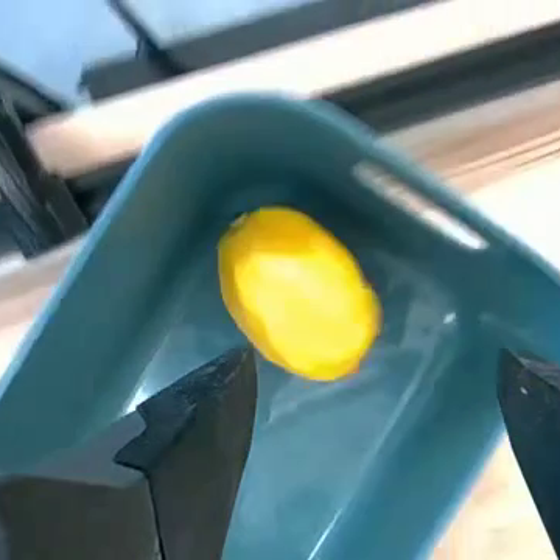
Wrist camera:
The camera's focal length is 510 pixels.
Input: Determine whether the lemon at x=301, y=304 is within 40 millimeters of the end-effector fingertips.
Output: no
